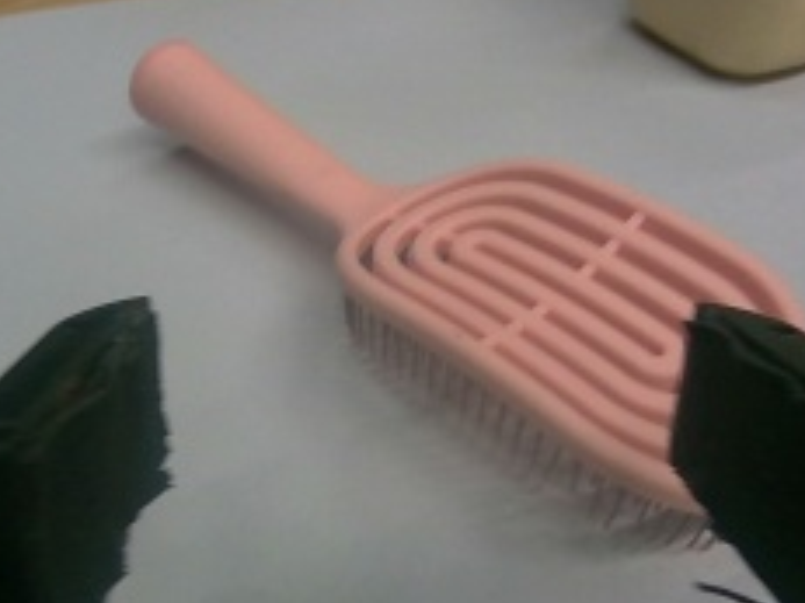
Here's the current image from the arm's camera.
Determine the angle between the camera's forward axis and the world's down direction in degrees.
46 degrees
